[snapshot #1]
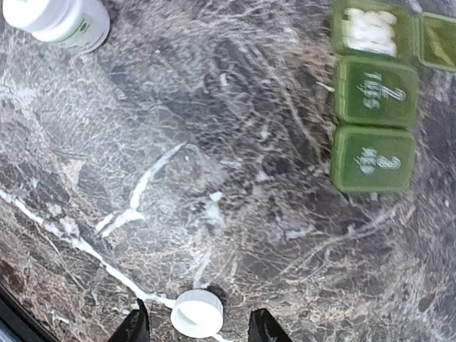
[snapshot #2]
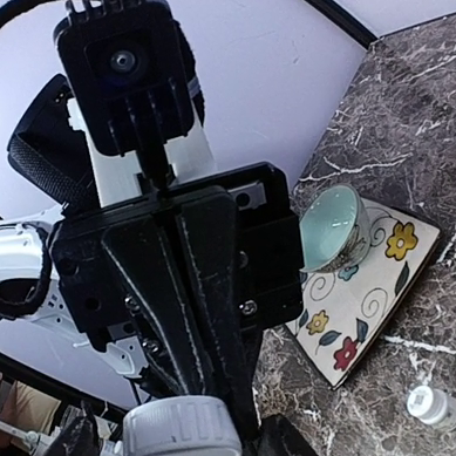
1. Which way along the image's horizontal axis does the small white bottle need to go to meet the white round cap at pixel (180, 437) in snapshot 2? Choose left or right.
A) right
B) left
B
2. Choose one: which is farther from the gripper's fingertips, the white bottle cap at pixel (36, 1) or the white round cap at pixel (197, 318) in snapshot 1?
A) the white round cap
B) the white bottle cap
B
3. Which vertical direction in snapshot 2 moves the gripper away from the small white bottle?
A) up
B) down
A
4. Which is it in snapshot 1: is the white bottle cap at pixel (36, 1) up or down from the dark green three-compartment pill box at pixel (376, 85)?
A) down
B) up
B
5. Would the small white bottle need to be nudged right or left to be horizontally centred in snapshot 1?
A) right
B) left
A
